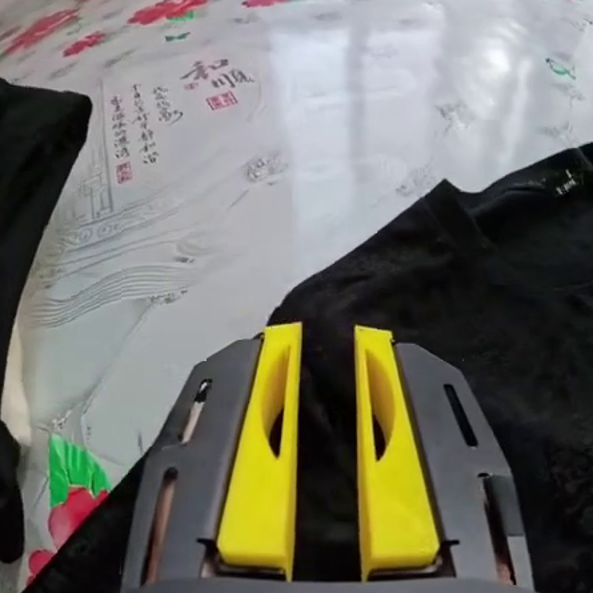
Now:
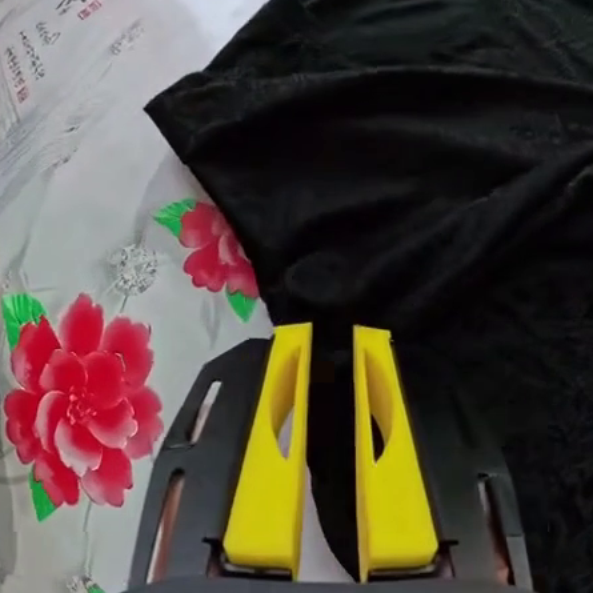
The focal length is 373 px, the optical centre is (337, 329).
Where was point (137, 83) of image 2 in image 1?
[276, 240]
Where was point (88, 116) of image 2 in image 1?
[206, 254]
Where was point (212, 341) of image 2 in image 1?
out of view
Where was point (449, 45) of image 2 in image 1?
out of view
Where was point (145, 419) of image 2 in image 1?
out of view
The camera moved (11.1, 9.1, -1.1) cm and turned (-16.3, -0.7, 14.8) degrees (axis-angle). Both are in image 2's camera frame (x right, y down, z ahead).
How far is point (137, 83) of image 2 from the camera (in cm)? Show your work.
Same point in image 1: (276, 240)
Lens distortion: too large to triangulate
Estimated depth: about 26.9 cm
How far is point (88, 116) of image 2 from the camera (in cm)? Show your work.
Same point in image 1: (206, 254)
Lens distortion: too large to triangulate
Estimated depth: about 27.1 cm
